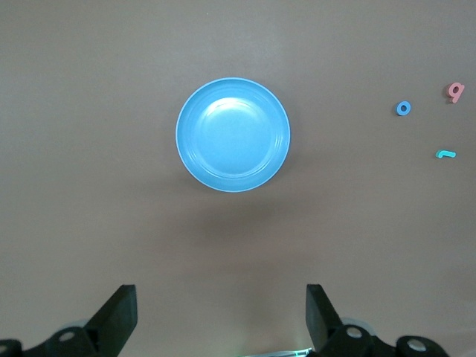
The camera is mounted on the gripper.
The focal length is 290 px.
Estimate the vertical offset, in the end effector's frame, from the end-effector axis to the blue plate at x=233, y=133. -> Up 4.6 inches.
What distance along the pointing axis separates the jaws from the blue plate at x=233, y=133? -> 14.2 inches.
